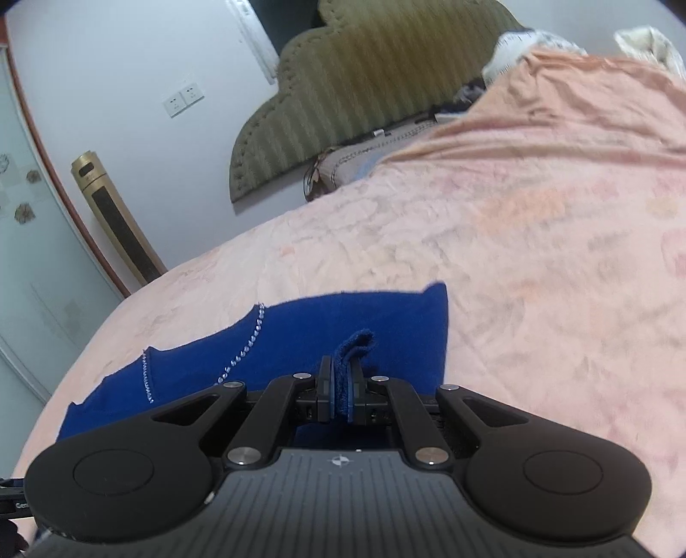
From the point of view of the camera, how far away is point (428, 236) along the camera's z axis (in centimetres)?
30.8

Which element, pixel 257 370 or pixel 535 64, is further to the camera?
pixel 535 64

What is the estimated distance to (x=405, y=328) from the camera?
20.8 cm

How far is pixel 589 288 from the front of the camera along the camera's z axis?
168mm

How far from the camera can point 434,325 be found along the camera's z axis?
198mm

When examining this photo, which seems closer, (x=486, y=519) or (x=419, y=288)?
(x=486, y=519)

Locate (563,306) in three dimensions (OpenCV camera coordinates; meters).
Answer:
(0.143, 0.011, 0.171)

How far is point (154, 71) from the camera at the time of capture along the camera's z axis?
3.259 feet

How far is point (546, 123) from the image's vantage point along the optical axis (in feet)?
1.200

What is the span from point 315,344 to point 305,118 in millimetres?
1240

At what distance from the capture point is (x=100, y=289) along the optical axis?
1.229 m

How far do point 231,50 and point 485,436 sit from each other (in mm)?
1552

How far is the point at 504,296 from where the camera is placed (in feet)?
0.669

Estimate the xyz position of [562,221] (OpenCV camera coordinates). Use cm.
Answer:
(19.4, -6.0, 22.9)

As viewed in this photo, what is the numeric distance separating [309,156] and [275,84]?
0.373m

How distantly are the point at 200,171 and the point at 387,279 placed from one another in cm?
127.8

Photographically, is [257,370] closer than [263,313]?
Yes

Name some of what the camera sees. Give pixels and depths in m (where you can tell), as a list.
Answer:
- blue fabric (353, 343)
- rumpled peach blanket (557, 107): 0.398 m
